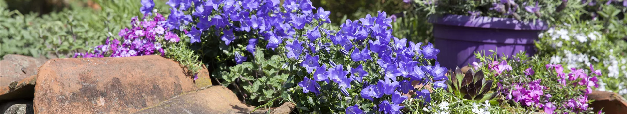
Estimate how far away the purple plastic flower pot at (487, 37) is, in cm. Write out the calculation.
Edges: (432, 29), (546, 29)
True span ~ 19.7 cm
Span in pixels = 546 - 432 = 114 px
Focal length ~ 870 px
Distance = focal length * true span / span in pixels = 870 * 19.7 / 114 = 150.3 cm
